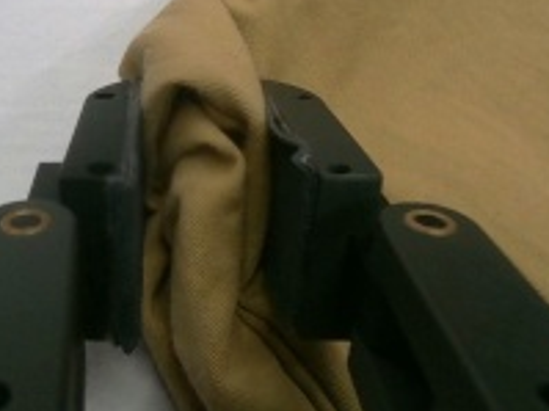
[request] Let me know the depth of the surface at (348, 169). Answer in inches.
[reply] around 3.0 in
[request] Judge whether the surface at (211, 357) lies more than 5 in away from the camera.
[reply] no
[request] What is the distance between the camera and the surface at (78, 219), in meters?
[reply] around 0.069 m
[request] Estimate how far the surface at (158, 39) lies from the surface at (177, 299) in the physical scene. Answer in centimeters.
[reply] around 4.0 cm
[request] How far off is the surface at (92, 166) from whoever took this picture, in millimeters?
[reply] around 71 mm
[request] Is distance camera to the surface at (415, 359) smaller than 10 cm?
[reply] yes
